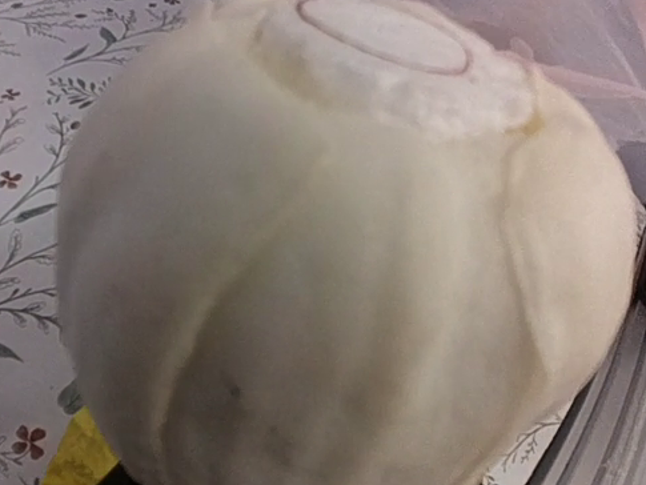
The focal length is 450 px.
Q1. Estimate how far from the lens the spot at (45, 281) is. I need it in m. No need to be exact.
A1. 0.19m.

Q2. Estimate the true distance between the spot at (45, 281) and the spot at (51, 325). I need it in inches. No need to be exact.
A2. 1in.

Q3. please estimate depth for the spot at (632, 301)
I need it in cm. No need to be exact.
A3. 39cm.

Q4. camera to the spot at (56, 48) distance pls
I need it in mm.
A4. 274mm.

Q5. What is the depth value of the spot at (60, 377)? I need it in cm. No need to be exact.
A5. 17cm.

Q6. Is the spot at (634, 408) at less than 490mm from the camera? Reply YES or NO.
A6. YES.

